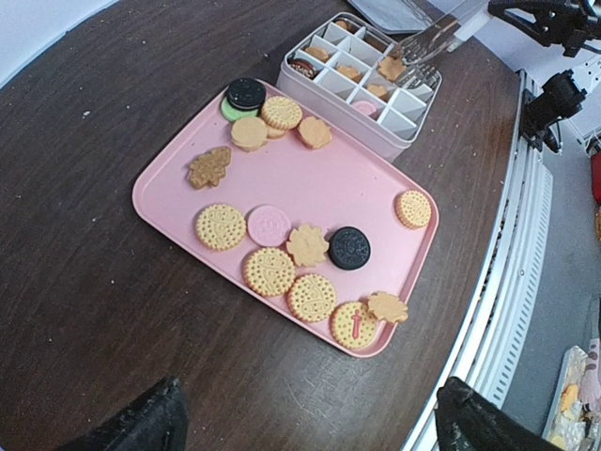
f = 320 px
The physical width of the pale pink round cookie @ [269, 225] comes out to 44 mm.
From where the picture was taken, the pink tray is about 357 mm away.
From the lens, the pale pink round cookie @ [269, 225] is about 316 mm away.
